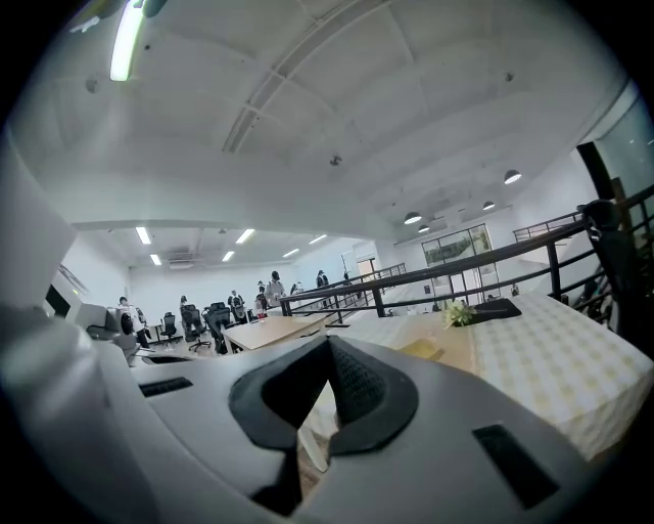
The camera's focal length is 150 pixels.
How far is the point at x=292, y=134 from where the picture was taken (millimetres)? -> 2260 millimetres
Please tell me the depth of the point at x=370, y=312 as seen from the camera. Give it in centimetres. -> 360.8 centimetres
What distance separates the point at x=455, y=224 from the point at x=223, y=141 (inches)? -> 288.5 inches
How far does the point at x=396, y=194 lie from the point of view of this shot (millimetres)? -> 4746 millimetres
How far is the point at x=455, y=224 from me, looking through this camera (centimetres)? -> 498.3 centimetres
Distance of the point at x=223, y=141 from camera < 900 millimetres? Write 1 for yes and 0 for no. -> 0
